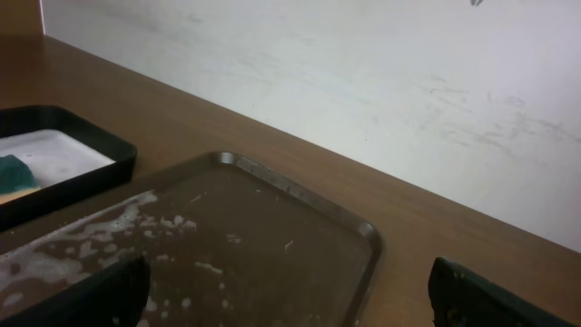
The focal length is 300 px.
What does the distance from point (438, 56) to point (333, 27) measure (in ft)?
0.66

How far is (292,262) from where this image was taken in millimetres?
336

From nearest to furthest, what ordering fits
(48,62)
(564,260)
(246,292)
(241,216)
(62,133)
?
1. (246,292)
2. (241,216)
3. (62,133)
4. (564,260)
5. (48,62)

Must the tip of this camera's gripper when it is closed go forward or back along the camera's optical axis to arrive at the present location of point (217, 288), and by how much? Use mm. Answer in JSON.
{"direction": "forward", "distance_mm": 188}

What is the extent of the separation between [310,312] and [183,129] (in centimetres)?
41.2

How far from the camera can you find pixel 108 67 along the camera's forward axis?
29.97 inches

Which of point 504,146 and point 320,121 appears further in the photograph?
point 320,121

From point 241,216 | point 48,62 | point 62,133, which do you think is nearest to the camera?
point 241,216

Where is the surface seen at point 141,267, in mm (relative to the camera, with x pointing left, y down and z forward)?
(46, 33, 91)

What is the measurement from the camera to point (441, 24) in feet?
1.65

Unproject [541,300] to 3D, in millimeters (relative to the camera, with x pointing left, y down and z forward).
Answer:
(-339, 184, 390)

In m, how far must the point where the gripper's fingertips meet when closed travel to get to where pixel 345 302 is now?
0.25

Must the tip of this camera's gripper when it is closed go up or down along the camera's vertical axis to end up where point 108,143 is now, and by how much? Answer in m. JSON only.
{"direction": "up", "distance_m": 0.061}

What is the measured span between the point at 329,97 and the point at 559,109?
1.272ft

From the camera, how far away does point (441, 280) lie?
8.8cm

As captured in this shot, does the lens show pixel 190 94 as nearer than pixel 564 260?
No

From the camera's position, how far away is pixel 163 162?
0.45 meters

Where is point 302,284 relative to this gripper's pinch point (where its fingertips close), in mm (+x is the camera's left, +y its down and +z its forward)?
(-16, 95, 218)

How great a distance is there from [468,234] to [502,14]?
1.189 ft

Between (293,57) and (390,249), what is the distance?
1.387ft

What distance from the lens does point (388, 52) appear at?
0.55 m

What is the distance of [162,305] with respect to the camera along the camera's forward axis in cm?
25.4

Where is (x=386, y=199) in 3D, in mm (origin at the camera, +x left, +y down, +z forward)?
(-174, 65, 521)

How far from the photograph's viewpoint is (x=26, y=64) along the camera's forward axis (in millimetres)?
642

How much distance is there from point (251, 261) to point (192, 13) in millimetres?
600

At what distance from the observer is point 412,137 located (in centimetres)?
57.9

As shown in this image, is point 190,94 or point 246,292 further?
point 190,94
